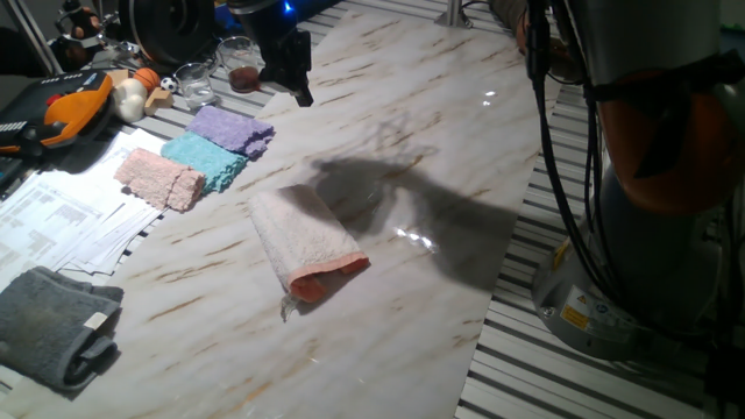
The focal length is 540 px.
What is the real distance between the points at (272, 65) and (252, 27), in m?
0.058
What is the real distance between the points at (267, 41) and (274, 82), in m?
0.055
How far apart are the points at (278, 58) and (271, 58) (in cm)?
1.3
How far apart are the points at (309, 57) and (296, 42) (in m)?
0.047
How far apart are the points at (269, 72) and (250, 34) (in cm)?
5.6
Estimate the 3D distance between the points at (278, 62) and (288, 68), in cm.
2.3
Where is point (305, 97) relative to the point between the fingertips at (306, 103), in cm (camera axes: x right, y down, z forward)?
0.1, -0.4, -2.3
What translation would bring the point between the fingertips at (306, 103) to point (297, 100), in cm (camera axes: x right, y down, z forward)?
-1.2, 0.1, -2.1
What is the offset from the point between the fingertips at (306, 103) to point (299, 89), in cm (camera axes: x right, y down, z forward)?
-0.7, -1.5, -3.2
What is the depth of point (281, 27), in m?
0.726
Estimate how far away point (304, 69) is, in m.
0.814
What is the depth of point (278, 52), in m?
0.756
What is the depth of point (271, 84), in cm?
77.1
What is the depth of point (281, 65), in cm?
76.7
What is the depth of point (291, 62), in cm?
77.5
